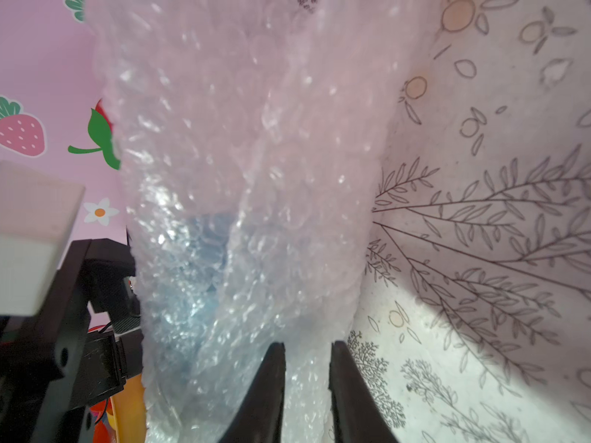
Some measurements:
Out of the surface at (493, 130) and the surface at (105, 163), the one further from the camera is the surface at (105, 163).
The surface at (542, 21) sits 7.0 centimetres from the camera.
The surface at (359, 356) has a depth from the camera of 13.8 centimetres.
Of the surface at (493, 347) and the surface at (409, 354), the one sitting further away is the surface at (409, 354).
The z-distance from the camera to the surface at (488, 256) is 8.8 centimetres.
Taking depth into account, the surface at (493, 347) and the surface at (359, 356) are 6.6 centimetres apart.
